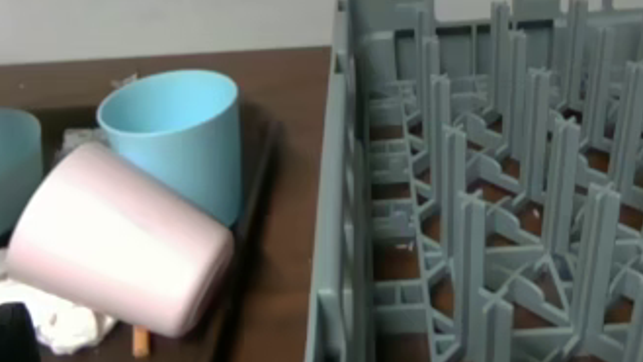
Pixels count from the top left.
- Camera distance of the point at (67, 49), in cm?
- around 65.2 centimeters
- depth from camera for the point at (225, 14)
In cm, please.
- around 61.1 centimeters
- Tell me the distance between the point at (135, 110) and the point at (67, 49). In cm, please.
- around 31.7 centimeters
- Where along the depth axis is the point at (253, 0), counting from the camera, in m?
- around 0.600 meters
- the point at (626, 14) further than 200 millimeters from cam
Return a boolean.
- true
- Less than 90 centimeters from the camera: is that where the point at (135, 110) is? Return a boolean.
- true
